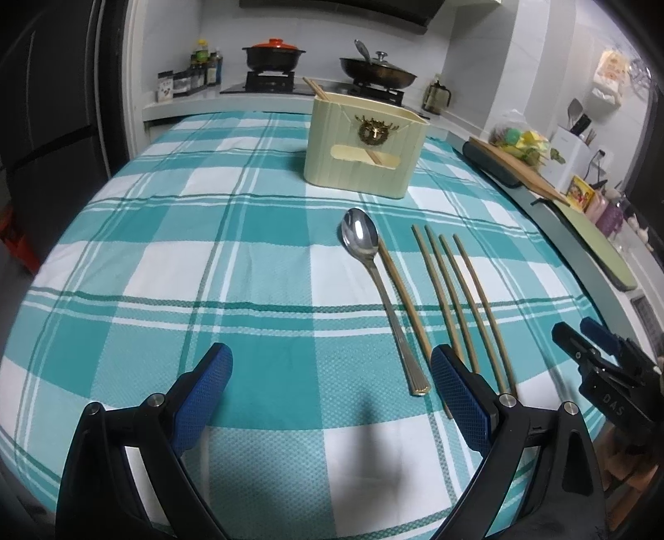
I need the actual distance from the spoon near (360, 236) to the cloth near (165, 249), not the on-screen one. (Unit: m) 0.199
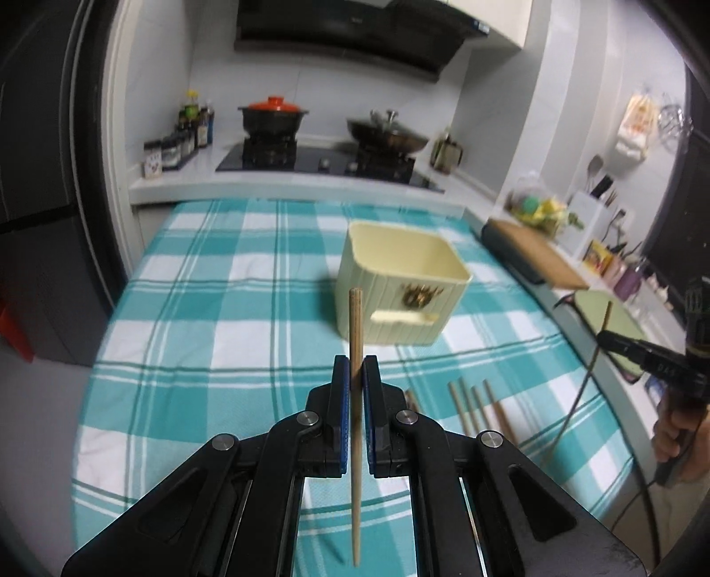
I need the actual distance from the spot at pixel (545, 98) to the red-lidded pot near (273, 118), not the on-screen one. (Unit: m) 0.995
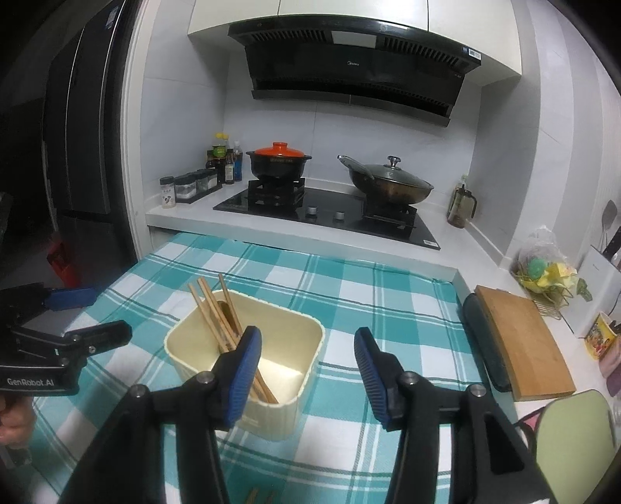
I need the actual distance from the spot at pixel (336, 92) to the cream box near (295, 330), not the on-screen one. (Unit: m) 0.960
